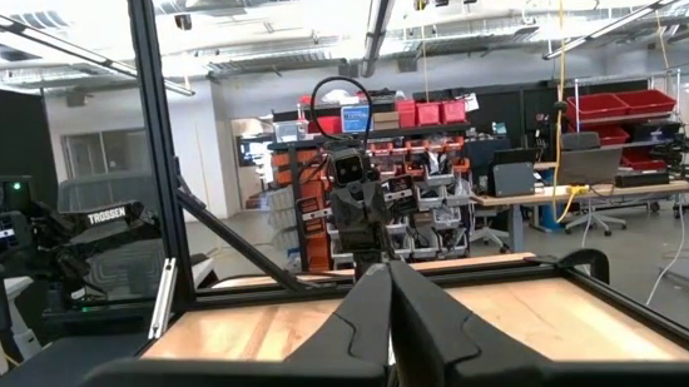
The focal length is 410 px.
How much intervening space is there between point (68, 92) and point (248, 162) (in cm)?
229.0

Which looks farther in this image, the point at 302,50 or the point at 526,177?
the point at 302,50

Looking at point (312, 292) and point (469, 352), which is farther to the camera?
point (312, 292)

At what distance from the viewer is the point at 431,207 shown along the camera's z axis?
7.250ft

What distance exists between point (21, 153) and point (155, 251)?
1.168 meters

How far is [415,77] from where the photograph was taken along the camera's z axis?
494.6cm

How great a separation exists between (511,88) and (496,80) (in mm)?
510

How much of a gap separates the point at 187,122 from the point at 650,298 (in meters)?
4.834

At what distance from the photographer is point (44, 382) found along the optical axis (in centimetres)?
107.4

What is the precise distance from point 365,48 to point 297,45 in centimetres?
78.0

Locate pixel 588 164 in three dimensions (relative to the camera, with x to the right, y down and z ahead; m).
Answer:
(1.361, -0.160, 2.271)

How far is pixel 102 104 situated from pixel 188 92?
1.042 m

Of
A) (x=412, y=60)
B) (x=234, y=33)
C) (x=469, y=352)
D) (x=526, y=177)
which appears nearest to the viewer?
(x=469, y=352)

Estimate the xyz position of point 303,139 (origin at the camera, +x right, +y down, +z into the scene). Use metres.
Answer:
(-0.263, -0.348, 2.677)

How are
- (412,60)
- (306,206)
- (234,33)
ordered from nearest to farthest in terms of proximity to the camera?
(306,206), (234,33), (412,60)

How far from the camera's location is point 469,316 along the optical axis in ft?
0.239

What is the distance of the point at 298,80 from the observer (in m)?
5.095

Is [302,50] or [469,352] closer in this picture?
[469,352]

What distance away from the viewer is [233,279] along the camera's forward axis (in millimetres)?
902

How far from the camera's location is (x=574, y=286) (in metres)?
0.698

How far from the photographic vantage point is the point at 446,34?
4.601 meters

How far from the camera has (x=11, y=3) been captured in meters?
3.474

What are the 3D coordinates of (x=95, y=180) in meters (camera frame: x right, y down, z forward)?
(-0.852, -0.043, 1.398)
